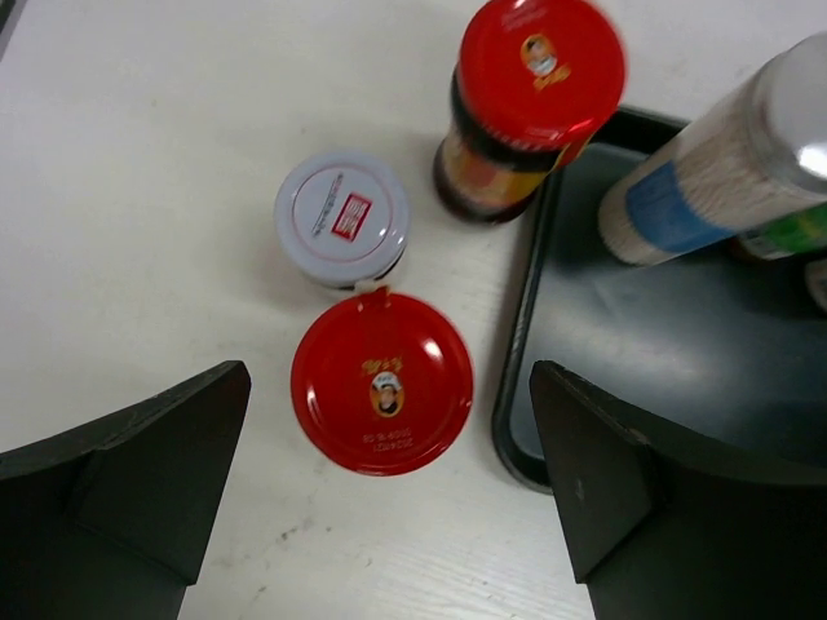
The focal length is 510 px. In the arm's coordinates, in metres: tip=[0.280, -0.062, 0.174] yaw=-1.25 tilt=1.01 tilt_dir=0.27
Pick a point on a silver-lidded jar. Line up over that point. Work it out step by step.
Silver-lidded jar: at (744, 167)
Spot straight below the gripper: (384, 374)
Error right in the image ~ 0.142 m
Error up in the image ~ 0.081 m
Image right, in the arm's axes = (cos(yaw), sin(yaw)) = (cos(-1.25), sin(-1.25)) = (0.315, -0.949)
Image up, in the arm's axes = (-sin(yaw), cos(yaw)) = (0.949, 0.315)
Move = error right * image right + error up * image up = 0.142 * (0.315, -0.949) + 0.081 * (0.949, 0.315) = (0.122, -0.109) m
New position = tip + move = (0.280, -0.062) + (0.122, -0.109) = (0.402, -0.171) m
Distance to move = sqrt(0.122**2 + (-0.109)**2) = 0.164 m
Lined up to begin with (within 0.02 m)? 0.164 >= 0.02, so no
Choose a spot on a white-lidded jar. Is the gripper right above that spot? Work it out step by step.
White-lidded jar: at (343, 213)
Spot straight below the gripper: (384, 374)
Error right in the image ~ -0.018 m
Error up in the image ~ 0.072 m
Image right, in the arm's axes = (cos(yaw), sin(yaw)) = (cos(-1.25), sin(-1.25)) = (0.315, -0.949)
Image up, in the arm's axes = (-sin(yaw), cos(yaw)) = (0.949, 0.315)
Move = error right * image right + error up * image up = -0.018 * (0.315, -0.949) + 0.072 * (0.949, 0.315) = (0.063, 0.040) m
New position = tip + move = (0.280, -0.062) + (0.063, 0.040) = (0.343, -0.022) m
Distance to move = sqrt(0.063**2 + 0.040**2) = 0.075 m
Lined up (within 0.02 m)? 0.075 >= 0.02, so no
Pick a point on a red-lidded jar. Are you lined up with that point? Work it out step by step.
Red-lidded jar: at (538, 80)
Spot straight below the gripper: (384, 374)
Error right in the image ~ 0.058 m
Error up in the image ~ 0.112 m
Image right, in the arm's axes = (cos(yaw), sin(yaw)) = (cos(-1.25), sin(-1.25)) = (0.315, -0.949)
Image up, in the arm's axes = (-sin(yaw), cos(yaw)) = (0.949, 0.315)
Move = error right * image right + error up * image up = 0.058 * (0.315, -0.949) + 0.112 * (0.949, 0.315) = (0.125, -0.020) m
New position = tip + move = (0.280, -0.062) + (0.125, -0.020) = (0.405, -0.082) m
Distance to move = sqrt(0.125**2 + (-0.020)**2) = 0.127 m
Lined up (within 0.02 m)? 0.127 >= 0.02, so no
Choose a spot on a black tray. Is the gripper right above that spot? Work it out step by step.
Black tray: at (707, 339)
Spot straight below the gripper: (384, 374)
Error right in the image ~ 0.212 m
Error up in the image ~ 0.023 m
Image right, in the arm's axes = (cos(yaw), sin(yaw)) = (cos(-1.25), sin(-1.25)) = (0.315, -0.949)
Image up, in the arm's axes = (-sin(yaw), cos(yaw)) = (0.949, 0.315)
Move = error right * image right + error up * image up = 0.212 * (0.315, -0.949) + 0.023 * (0.949, 0.315) = (0.089, -0.194) m
New position = tip + move = (0.280, -0.062) + (0.089, -0.194) = (0.369, -0.256) m
Distance to move = sqrt(0.089**2 + (-0.194)**2) = 0.213 m
Lined up (within 0.02 m)? 0.213 >= 0.02, so no
